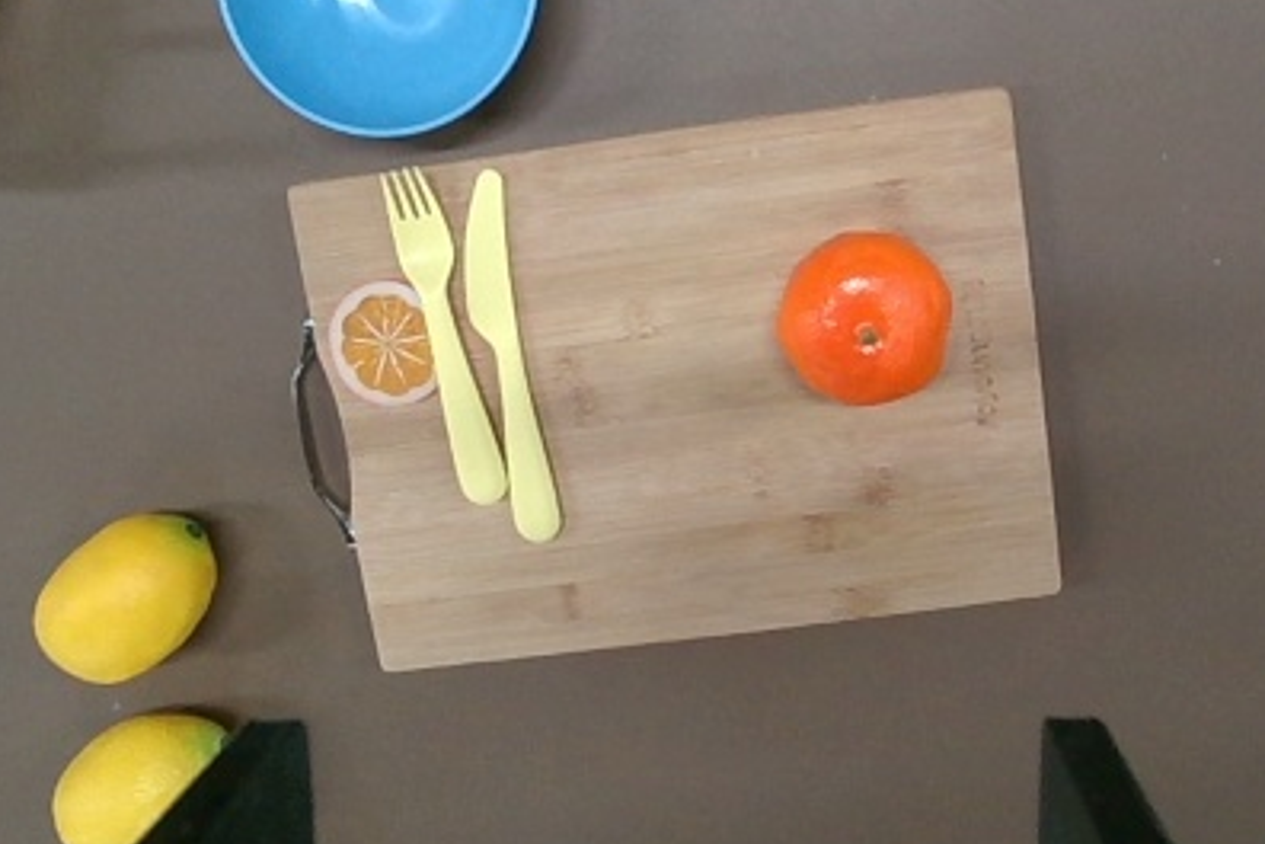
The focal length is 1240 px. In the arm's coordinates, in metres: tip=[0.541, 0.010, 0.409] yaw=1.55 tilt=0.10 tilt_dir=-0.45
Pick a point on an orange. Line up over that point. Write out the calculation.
Orange: pixel (864, 321)
Where the gripper would land: (772, 256)
Error right in the picture ≈ 0.038 m
Error up in the picture ≈ -0.017 m
Picture right, in the arm's axes = (cos(yaw), sin(yaw)) = (cos(1.55), sin(1.55)) = (0.021, 1.000)
Picture up, in the arm's axes = (-sin(yaw), cos(yaw)) = (-1.000, 0.021)
Move = error right * picture right + error up * picture up = 0.038 * (0.021, 1.000) + (-0.017) * (-1.000, 0.021) = (0.018, 0.038) m
Target = tip + move = (0.541, 0.010) + (0.018, 0.038) = (0.559, 0.048) m
Distance to move = sqrt(0.018^2 + 0.038^2) = 0.042 m
Lined up before moving (within 0.02 m)? 0.042 >= 0.02, so no
